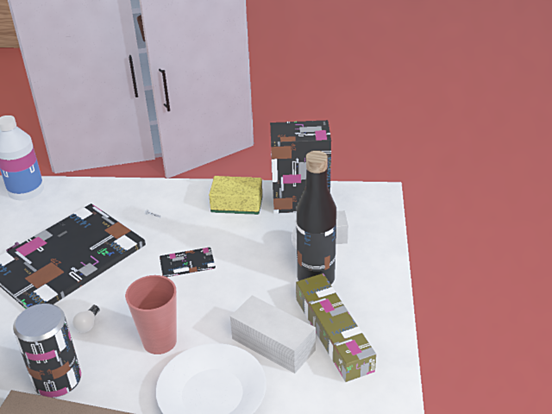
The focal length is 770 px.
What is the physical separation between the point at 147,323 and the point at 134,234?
275mm

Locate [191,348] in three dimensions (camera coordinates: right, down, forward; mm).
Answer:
(-118, 199, 1081)

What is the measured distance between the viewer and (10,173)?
1356 mm

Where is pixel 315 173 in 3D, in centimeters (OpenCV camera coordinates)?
(5.5, -4.6, 107.2)

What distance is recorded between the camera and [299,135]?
126.1 cm

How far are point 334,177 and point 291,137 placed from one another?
1.508 meters

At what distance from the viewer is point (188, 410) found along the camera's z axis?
3.336 ft

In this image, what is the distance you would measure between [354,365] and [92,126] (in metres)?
1.924

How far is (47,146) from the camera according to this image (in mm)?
2758

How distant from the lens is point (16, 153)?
133.3cm

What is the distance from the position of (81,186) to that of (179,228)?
23.1 centimetres

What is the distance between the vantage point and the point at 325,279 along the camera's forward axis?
115.4cm

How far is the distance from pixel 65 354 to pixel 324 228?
39.9cm

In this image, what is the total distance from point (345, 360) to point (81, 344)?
0.387m

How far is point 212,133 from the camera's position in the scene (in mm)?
2780

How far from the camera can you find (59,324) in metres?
0.986

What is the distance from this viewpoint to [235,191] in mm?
1327

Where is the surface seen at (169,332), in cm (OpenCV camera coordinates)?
(-14.9, 17.6, 107.7)
